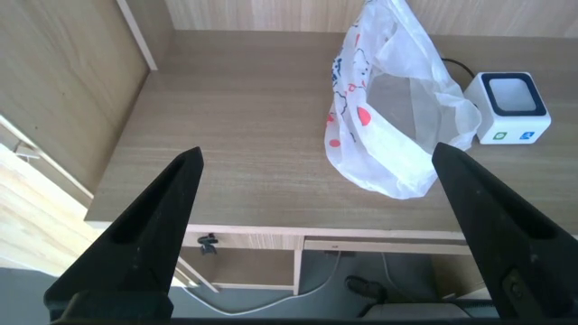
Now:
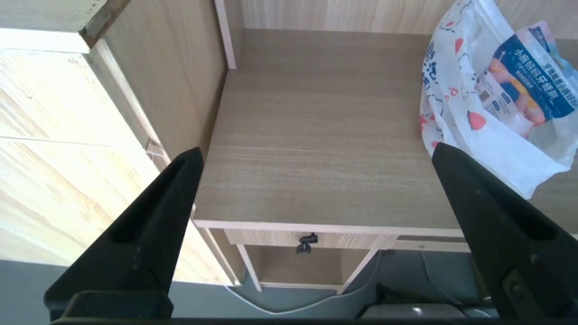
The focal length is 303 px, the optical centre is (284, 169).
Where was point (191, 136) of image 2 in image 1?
[91, 138]
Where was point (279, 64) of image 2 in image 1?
[202, 65]
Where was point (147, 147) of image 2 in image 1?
[17, 150]
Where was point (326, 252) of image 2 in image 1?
[281, 252]
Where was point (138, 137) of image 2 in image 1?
[2, 140]
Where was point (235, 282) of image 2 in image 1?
[189, 283]
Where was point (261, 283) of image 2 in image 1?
[214, 284]
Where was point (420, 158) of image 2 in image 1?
[323, 157]
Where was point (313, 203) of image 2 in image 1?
[206, 203]
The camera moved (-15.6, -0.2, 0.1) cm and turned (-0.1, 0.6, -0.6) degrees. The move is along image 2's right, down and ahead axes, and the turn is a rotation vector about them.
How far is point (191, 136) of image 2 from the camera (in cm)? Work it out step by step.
Match in image 1: (91, 138)
Lens distortion: small
With the camera's turn undone = (91, 138) rotated by (0.1, -0.6, 0.6) degrees = (87, 135)
Disparity in x = 87 - 191 = -104 px
Pixels from centre = 87 - 284 = -197 px
Depth = (focal length * move right - pixels from centre * move ahead) / disparity = (303 * (-15.6) - (-197) * 0.1) / (-104) = (-4726.8 - (-19.7)) / (-104) = -4707.1 / (-104) = 45.3 cm
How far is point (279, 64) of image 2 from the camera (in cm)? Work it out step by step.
Match in image 1: (202, 65)
Lens distortion: small
With the camera's turn undone = (202, 65) rotated by (0.1, -0.6, 0.6) degrees = (200, 63)
Disparity in x = 200 - 279 = -79 px
Pixels from centre = 200 - 284 = -84 px
Depth = (focal length * move right - pixels from centre * move ahead) / disparity = (303 * (-15.6) - (-84) * 0.1) / (-79) = (-4726.8 - (-8.4)) / (-79) = -4718.4 / (-79) = 59.7 cm
